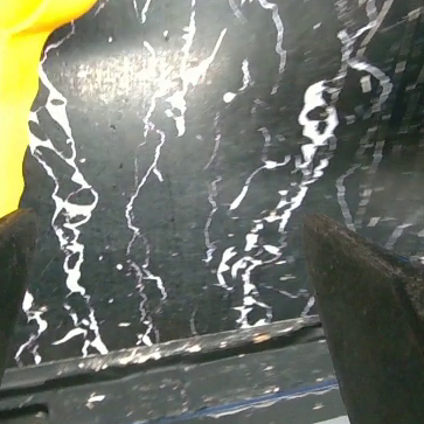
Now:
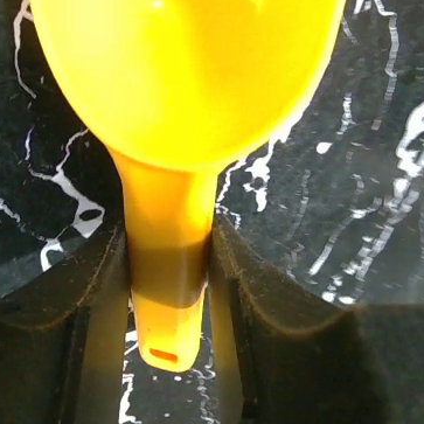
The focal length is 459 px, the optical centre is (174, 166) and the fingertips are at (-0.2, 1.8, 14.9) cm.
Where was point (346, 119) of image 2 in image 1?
[245, 80]
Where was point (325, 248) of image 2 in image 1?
[243, 187]
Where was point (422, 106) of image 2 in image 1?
[315, 84]
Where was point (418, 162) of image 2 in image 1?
[322, 133]
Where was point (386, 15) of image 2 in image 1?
[268, 8]
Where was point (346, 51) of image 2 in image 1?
[239, 28]
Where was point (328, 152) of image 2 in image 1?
[233, 102]
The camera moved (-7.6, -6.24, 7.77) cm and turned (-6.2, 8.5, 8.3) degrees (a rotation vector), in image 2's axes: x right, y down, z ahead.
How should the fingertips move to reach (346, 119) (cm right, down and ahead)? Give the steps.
In image 1: (245, 80)
Lens distortion: small
Corrected for the turn = (245, 80) rotated by (6.2, -8.5, -8.3) degrees = (161, 24)
Parallax in x = 161 - 346 = -185 px
Pixels from centre = 161 - 174 = -13 px
Depth = (focal length * move right - pixels from centre * move ahead) / parallax = (459 * (-7.6) - (-13) * 7.77) / (-185) = (-3488.4 - (-101.01)) / (-185) = -3387.39 / (-185) = 18.3 cm
Right of the camera = (x - centre x) * depth / focal length = (346 - 174) * 18.3 / 459 = 6.9 cm
Down from the camera = (y - centre y) * depth / focal length = (119 - 166) * 18.3 / 459 = -1.9 cm
From the fingertips = (right, down, depth) - fingertips = (6.9, -1.9, 18.3) - (-0.2, 1.8, 14.9) = (7.1, -3.7, 3.4) cm
Would closing now pinch that exact spot? no
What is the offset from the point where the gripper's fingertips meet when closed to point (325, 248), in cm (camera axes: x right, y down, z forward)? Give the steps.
In image 1: (243, 187)
Lens distortion: small
Corrected for the turn = (243, 187) rotated by (6.2, -8.5, -8.3) degrees = (173, 132)
Parallax in x = 173 - 325 = -152 px
Pixels from centre = 173 - 174 = -1 px
Depth = (focal length * move right - pixels from centre * move ahead) / parallax = (459 * (-7.6) - (-1) * 7.77) / (-152) = (-3488.4 - (-7.77)) / (-152) = -3480.63 / (-152) = 22.9 cm
Right of the camera = (x - centre x) * depth / focal length = (325 - 174) * 22.9 / 459 = 7.5 cm
Down from the camera = (y - centre y) * depth / focal length = (248 - 166) * 22.9 / 459 = 4.1 cm
From the fingertips = (right, down, depth) - fingertips = (7.5, 4.1, 22.9) - (-0.2, 1.8, 14.9) = (7.7, 2.3, 8.0) cm
Would closing now pinch that exact spot? no
